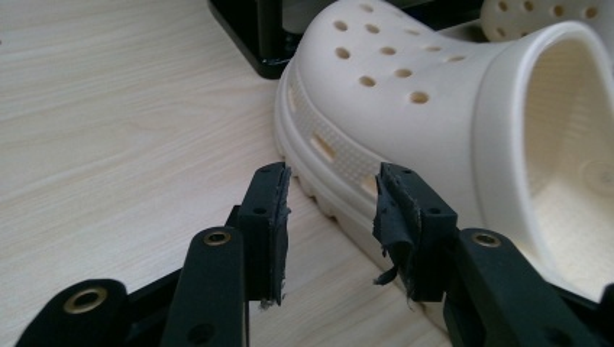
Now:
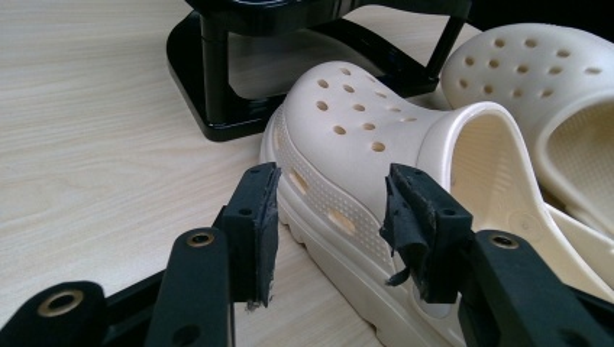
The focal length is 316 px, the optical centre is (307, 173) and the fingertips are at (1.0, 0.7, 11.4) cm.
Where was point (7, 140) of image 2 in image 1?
[76, 90]
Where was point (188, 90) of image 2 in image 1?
[236, 28]
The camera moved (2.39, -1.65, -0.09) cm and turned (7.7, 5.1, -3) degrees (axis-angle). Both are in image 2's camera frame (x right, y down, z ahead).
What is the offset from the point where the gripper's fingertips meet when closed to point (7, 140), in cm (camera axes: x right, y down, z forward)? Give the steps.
In image 1: (76, 90)
Lens distortion: small
With the camera's turn undone = (76, 90) rotated by (-7.7, -5.1, 3) degrees = (41, 117)
Disparity in x = 41 − 7 = 34 px
Pixels from centre = 41 − 307 = -266 px
Depth = (focal length × move right − pixels from centre × move ahead) ÷ disparity = (316 × 2.39 − (-266) × (-0.09)) ÷ 34 = (755.24 − 23.94) ÷ 34 = 731.3 ÷ 34 = 21.5 cm
Right of the camera ≈ -20.6 cm
Down from the camera ≈ -2.3 cm
From the fingertips = (right, down, depth) − fingertips = (-20.6, -2.3, 21.5) − (1.0, 0.7, 11.4) = (-21.6, -3.0, 10.1) cm
Between the fingers? no
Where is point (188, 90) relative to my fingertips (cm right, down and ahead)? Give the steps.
In image 1: (236, 28)
Lens distortion: small
With the camera's turn undone = (236, 28) rotated by (-7.7, -5.1, 3) degrees = (217, 70)
Disparity in x = 217 − 188 = 29 px
Pixels from centre = 217 − 307 = -90 px
Depth = (focal length × move right − pixels from centre × move ahead) ÷ disparity = (316 × 2.39 − (-90) × (-0.09)) ÷ 29 = (755.24 − 8.1) ÷ 29 = 747.14 ÷ 29 = 25.8 cm
Right of the camera = (x − centre x) × depth ÷ focal length = (188 − 307) × 25.8 ÷ 316 = -9.7 cm
Down from the camera = (y − centre y) × depth ÷ focal length = (90 − 173) × 25.8 ÷ 316 = -6.8 cm
From the fingertips = (right, down, depth) − fingertips = (-9.7, -6.8, 25.8) − (1.0, 0.7, 11.4) = (-10.7, -7.5, 14.4) cm
Between the fingers? no
